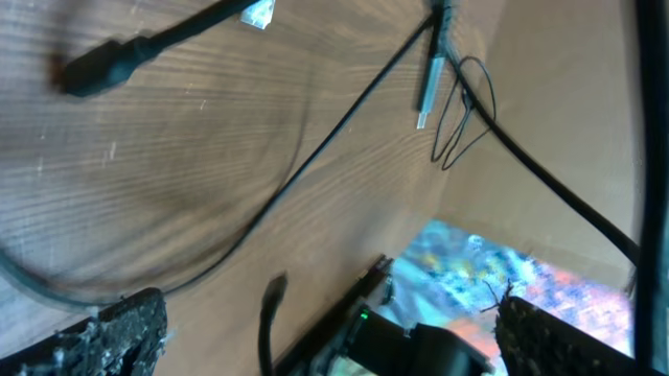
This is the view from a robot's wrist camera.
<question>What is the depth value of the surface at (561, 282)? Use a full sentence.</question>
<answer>From the lens, the surface at (561, 282) is about 81.5 cm away.</answer>
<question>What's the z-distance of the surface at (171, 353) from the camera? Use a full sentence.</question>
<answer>The distance between the camera and the surface at (171, 353) comes out to 19.1 cm.</answer>
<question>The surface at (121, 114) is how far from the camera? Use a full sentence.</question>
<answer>The camera is separated from the surface at (121, 114) by 12.3 cm.</answer>
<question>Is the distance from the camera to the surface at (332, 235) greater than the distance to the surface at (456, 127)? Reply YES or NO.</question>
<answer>NO.</answer>
